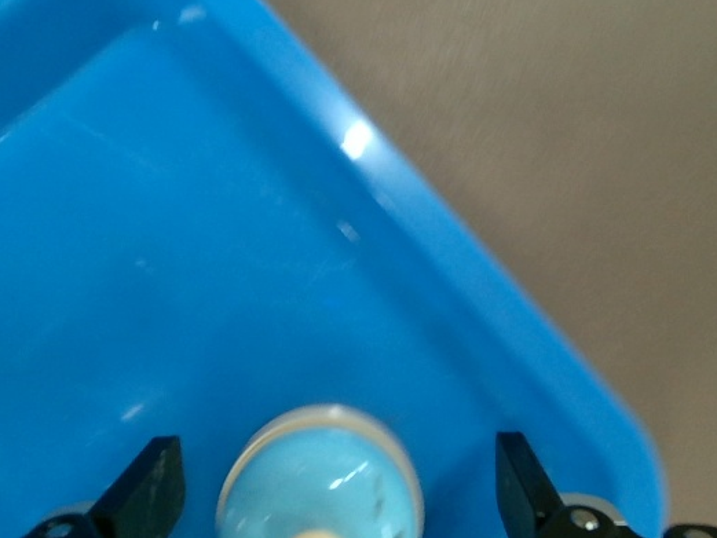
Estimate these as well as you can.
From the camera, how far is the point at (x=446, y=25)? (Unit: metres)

0.192 metres

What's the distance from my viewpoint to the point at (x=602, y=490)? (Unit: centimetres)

16.5 centimetres

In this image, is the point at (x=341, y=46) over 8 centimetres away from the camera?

yes

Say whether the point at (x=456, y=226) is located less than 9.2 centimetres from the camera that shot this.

no

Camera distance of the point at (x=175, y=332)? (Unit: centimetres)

18.5 centimetres

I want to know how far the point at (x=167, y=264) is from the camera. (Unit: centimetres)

18.5 centimetres

